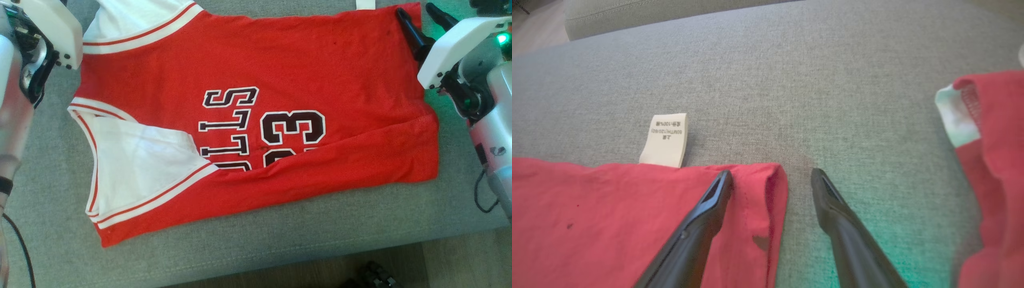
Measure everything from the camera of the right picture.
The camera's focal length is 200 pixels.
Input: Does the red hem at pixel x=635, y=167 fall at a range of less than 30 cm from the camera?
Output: yep
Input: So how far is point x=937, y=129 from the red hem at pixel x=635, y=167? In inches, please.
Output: 7 in
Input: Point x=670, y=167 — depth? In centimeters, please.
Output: 11 cm
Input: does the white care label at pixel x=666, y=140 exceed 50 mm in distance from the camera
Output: yep
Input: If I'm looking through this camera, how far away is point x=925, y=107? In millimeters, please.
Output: 109 mm
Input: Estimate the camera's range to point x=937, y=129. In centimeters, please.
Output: 10 cm
